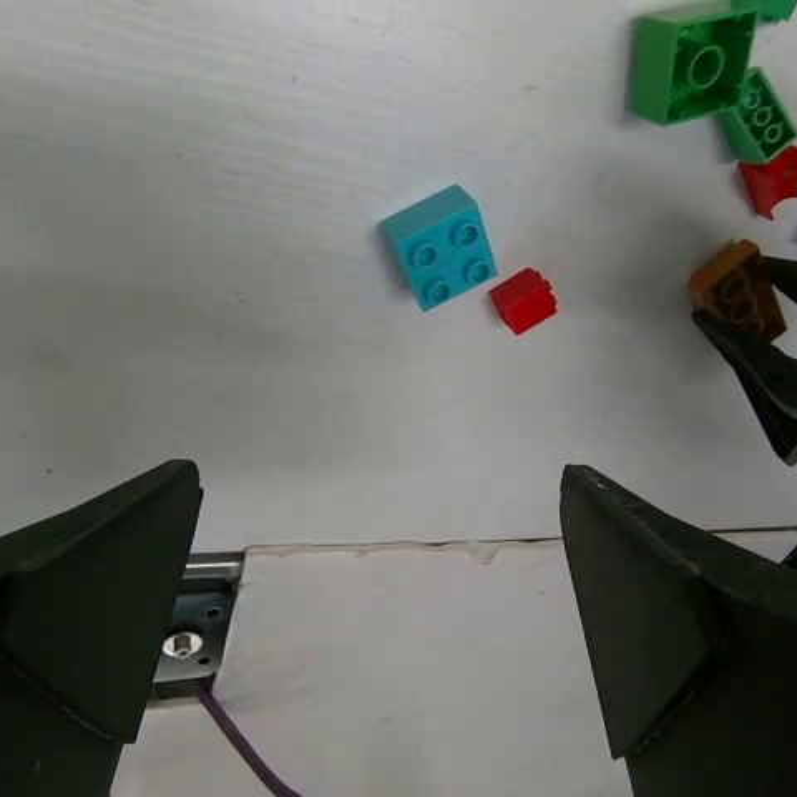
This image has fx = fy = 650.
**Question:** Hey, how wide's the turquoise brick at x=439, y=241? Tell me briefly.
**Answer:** I'd put it at 3.1 cm.

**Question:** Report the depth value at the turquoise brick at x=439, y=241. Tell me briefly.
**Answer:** Roughly 22.6 cm.

